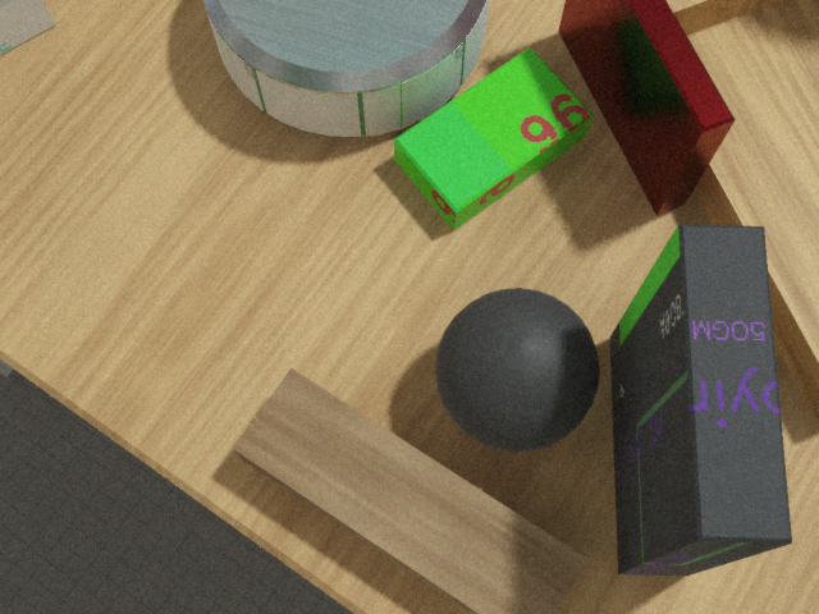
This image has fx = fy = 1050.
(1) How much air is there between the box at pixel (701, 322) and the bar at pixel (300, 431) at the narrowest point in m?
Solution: 0.011
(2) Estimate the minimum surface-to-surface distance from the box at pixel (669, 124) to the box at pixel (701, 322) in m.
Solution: 0.038
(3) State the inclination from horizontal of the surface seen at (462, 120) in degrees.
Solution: 0
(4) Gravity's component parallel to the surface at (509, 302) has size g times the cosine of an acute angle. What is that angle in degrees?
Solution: 50
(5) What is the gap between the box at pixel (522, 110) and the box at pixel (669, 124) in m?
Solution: 0.008
